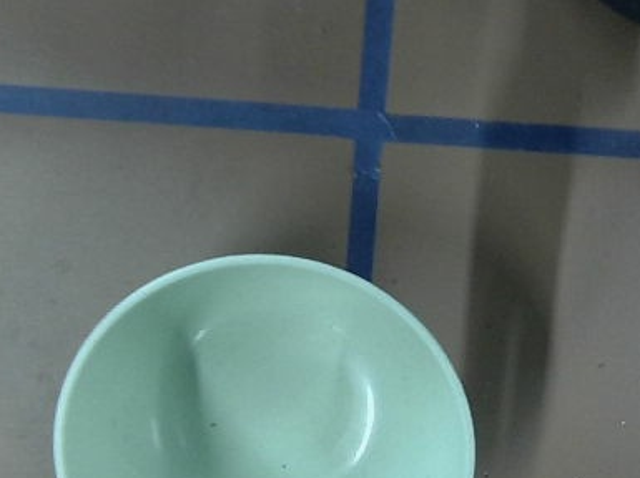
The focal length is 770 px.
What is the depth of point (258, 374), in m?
0.293
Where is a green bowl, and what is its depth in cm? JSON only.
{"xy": [265, 430], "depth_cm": 29.9}
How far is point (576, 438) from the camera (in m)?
0.303
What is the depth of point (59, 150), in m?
0.277
